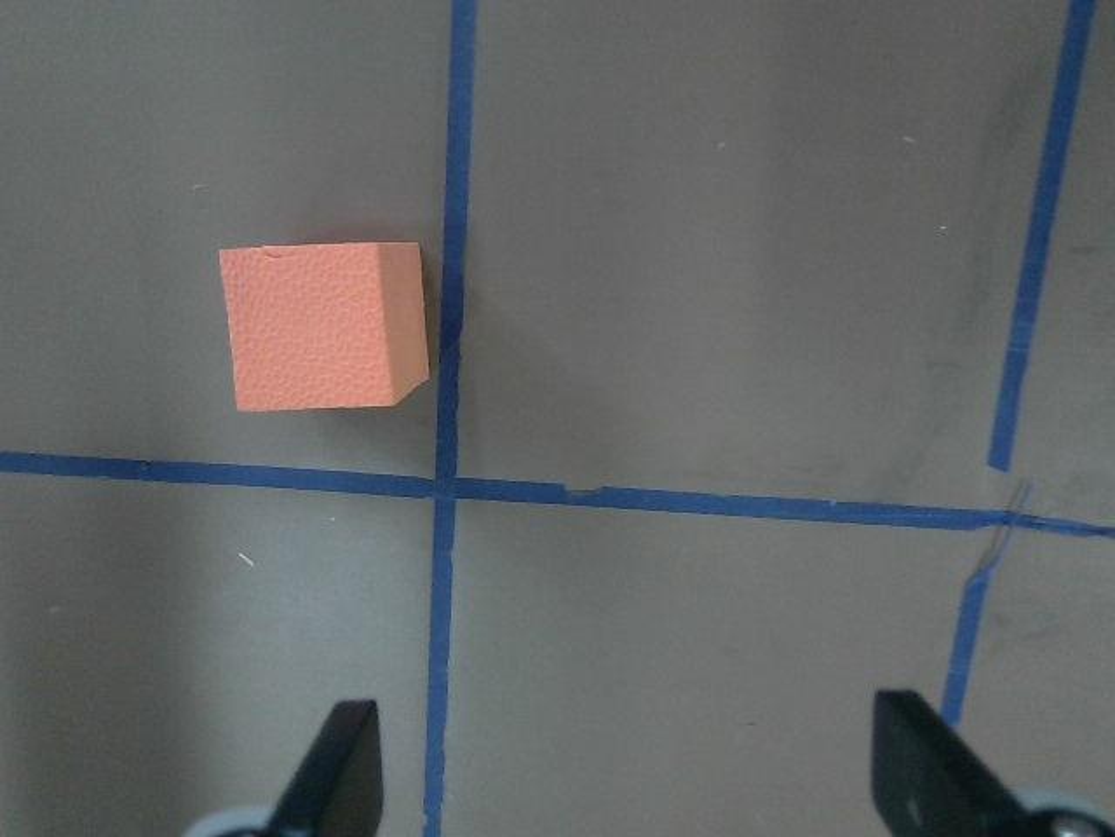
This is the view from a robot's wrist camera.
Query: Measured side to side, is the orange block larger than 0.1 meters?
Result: No
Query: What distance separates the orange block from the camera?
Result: 0.291 meters
